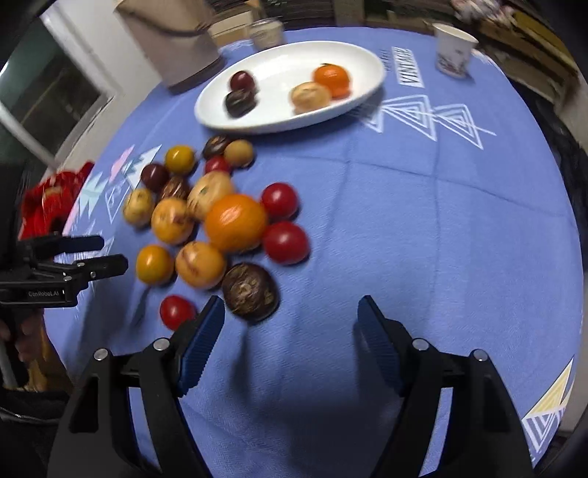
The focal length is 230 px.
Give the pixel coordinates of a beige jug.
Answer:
[176, 48]

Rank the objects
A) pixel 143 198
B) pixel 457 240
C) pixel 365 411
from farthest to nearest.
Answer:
1. pixel 143 198
2. pixel 457 240
3. pixel 365 411

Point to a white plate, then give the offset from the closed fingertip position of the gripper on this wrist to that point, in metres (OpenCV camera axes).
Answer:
(294, 62), offset (0.005, -0.334, 0.158)

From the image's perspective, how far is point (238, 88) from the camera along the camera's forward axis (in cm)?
24.7

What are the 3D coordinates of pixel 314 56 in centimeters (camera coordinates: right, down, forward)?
(3.9, -30.3, 27.6)

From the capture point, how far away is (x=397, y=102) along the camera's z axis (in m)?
0.212

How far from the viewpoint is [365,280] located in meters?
0.152

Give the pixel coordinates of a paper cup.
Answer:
(454,50)

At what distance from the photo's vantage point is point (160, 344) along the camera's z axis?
0.237ft

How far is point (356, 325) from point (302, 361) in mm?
45

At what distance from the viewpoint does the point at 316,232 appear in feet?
0.573

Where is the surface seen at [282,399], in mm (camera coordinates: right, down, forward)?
(-5, 111, 132)

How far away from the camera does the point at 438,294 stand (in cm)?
13.2

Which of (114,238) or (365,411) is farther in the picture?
(114,238)

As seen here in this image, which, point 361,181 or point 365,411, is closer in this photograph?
point 365,411

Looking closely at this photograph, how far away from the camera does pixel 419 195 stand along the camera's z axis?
16.4 centimetres

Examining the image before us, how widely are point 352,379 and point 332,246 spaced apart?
3.84 inches

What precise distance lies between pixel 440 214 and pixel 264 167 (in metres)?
0.167

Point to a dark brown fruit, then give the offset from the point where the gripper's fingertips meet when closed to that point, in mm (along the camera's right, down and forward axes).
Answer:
[250,290], offset (-28, -4, 18)

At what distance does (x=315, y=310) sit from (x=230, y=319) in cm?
6.6

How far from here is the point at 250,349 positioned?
0.152m
